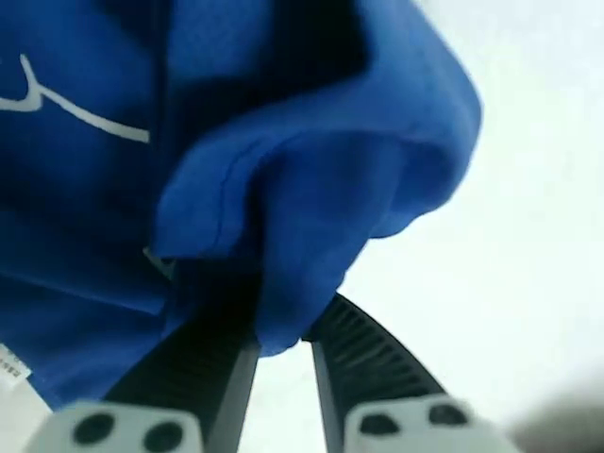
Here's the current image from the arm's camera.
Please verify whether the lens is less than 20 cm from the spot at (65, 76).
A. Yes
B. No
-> A
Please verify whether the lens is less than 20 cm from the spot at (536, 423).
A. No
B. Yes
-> B
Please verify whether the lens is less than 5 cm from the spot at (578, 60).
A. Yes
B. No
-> B
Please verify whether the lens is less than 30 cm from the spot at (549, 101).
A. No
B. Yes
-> B
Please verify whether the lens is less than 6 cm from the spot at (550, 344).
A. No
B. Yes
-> A
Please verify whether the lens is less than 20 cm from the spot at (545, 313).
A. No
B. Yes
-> B
